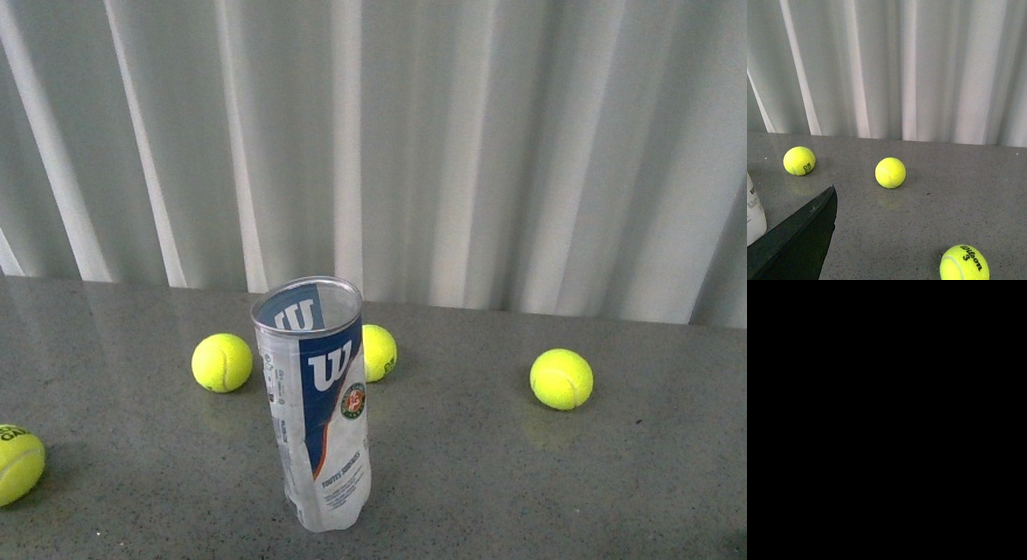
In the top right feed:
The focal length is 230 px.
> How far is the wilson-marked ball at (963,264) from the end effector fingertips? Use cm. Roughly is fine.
25 centimetres.
